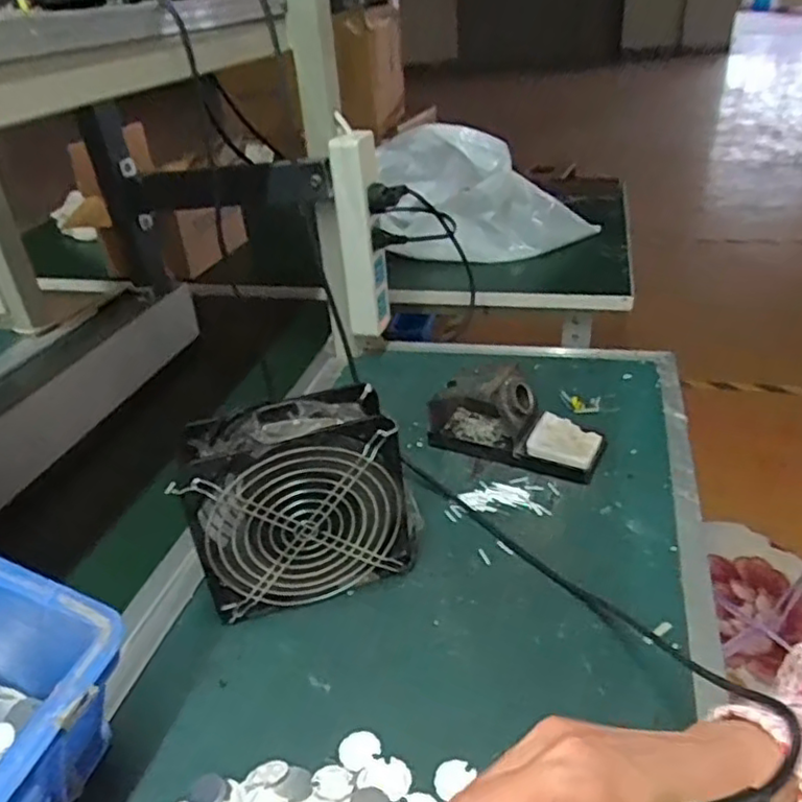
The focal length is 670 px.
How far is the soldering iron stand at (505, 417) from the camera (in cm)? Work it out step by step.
Opposite edges: (428, 402), (605, 447)
Physical span ≈ 17.2 cm
Span in the image = √((605 - 428)² + (447 - 402)²) = 183 px
Depth = focal length × physical span / span in the image = 670 × 17.2 / 183 = 63.0 cm
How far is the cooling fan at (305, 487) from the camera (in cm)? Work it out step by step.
Opposite edges: (165, 492), (398, 435)
Physical span ≈ 17.7 cm
Span in the image = √((398 - 165)² + (492 - 435)²) = 240 px
Depth = focal length × physical span / span in the image = 670 × 17.7 / 240 = 49.4 cm
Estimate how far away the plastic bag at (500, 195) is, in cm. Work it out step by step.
Opposite edges: (378, 226), (601, 227)
Physical span ≈ 34.9 cm
Span in the image = √((601 - 378)² + (227 - 226)²) = 223 px
Depth = focal length × physical span / span in the image = 670 × 34.9 / 223 = 104.9 cm
